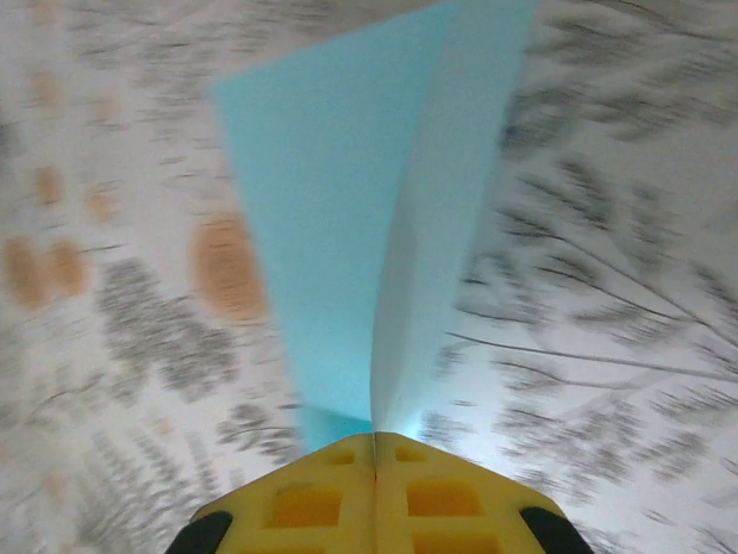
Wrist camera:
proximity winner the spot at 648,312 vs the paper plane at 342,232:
the spot at 648,312
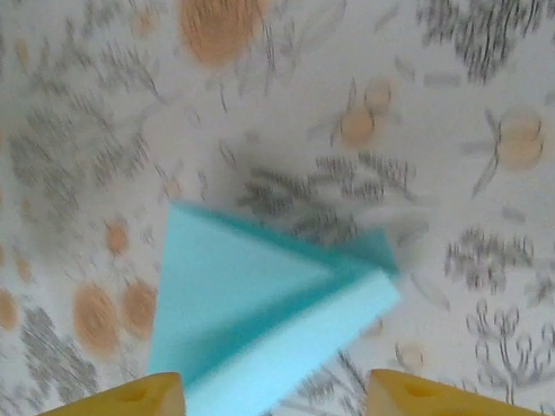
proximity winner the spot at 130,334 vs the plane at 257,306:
the plane at 257,306
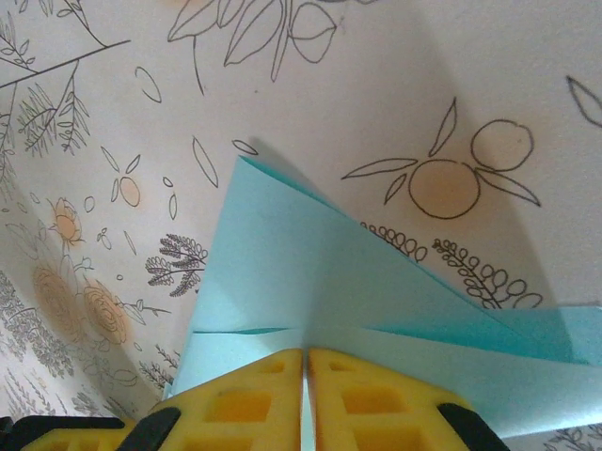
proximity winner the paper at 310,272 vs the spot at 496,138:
the spot at 496,138
